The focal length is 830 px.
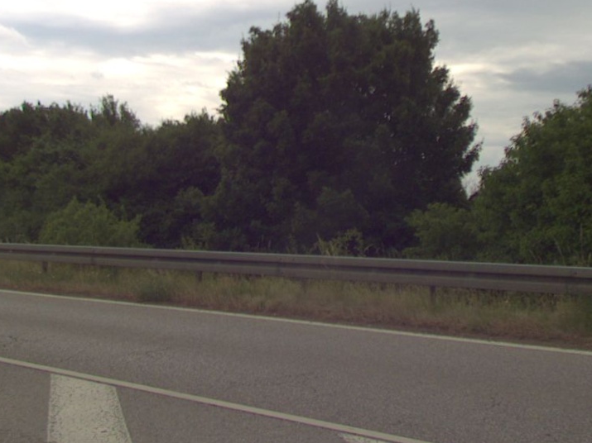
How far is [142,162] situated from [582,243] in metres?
18.5

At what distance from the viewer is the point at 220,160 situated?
85.3ft

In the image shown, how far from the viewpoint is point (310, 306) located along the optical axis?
1074cm

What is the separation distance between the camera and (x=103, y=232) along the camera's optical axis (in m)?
17.0

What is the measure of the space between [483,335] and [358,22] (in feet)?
54.3

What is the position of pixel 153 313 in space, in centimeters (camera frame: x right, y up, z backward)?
(-196, -123, -1123)

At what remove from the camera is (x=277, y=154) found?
23.3 m

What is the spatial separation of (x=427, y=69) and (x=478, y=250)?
8.59 meters

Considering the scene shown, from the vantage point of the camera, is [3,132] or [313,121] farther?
[3,132]

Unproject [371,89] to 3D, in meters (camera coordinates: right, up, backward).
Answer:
(2.25, 3.92, -25.36)

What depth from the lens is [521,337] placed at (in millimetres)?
8906

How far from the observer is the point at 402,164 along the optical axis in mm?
24762

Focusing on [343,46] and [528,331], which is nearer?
[528,331]

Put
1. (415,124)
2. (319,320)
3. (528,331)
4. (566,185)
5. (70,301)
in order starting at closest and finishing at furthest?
(528,331) → (319,320) → (70,301) → (566,185) → (415,124)

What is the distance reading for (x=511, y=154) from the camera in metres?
14.6

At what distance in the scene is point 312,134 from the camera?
74.9 feet

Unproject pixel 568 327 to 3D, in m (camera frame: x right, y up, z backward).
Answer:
(2.81, -1.07, -8.88)

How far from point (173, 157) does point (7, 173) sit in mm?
8234

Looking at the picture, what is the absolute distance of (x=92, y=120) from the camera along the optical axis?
127 feet

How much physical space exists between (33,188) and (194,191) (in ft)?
32.4

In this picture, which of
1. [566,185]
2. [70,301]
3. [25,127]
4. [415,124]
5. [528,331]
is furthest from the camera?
[25,127]

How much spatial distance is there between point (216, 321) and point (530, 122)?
9006 mm

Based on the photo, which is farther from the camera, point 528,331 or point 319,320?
point 319,320
